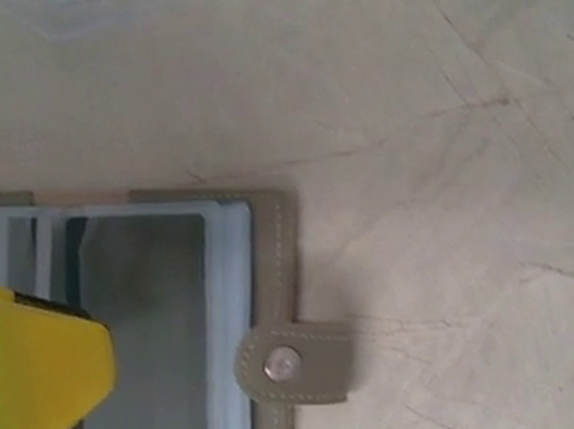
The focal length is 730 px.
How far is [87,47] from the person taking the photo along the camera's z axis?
259 millimetres

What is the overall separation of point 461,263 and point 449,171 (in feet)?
0.09

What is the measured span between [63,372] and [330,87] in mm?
117

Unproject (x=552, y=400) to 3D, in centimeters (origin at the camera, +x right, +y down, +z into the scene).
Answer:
(7.1, 5.0, 18.8)

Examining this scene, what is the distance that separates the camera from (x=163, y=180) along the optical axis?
0.24 m

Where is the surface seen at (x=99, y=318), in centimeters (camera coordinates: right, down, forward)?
(-6.1, 3.4, 23.6)

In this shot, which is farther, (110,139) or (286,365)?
(110,139)

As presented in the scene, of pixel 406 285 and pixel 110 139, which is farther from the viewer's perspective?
pixel 110 139

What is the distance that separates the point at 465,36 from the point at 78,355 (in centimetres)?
13.3

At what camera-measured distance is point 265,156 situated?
22.8 centimetres

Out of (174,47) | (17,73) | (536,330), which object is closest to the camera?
(536,330)

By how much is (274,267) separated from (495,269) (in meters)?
0.06

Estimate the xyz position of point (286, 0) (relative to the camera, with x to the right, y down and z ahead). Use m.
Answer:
(0.000, -0.065, 0.228)

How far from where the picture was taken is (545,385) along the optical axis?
0.19 metres

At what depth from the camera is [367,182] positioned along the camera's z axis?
0.701 ft

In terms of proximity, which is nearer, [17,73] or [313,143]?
[313,143]

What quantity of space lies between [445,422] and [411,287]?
0.129 feet

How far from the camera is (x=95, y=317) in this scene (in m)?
0.24

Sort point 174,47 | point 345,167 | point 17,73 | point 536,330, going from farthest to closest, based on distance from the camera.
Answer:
point 17,73, point 174,47, point 345,167, point 536,330

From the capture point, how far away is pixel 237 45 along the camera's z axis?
23.4 centimetres

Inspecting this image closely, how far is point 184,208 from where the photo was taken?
8.90 inches

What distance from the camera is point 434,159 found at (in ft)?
0.68

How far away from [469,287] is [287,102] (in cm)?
7.8
